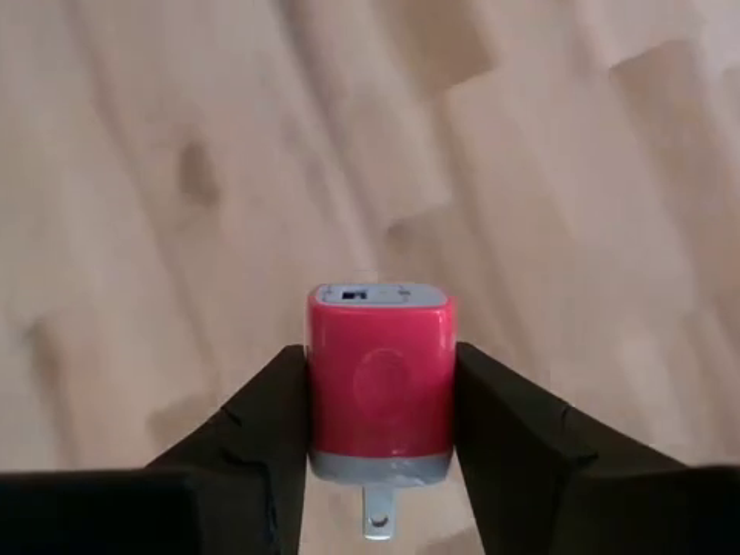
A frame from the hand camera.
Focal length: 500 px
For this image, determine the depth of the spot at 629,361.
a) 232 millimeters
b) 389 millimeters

a) 232 millimeters

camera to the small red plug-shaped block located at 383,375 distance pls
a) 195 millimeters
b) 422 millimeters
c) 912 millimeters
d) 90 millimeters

d) 90 millimeters

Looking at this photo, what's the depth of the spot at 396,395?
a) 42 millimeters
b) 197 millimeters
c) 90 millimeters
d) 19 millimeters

c) 90 millimeters

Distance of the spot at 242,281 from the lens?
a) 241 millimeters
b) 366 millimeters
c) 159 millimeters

a) 241 millimeters

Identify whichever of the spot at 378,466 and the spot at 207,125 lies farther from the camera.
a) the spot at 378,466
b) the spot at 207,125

b) the spot at 207,125

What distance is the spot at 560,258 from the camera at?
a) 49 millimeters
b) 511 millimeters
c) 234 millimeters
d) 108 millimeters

c) 234 millimeters

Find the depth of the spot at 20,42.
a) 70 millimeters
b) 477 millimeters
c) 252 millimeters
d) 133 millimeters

c) 252 millimeters

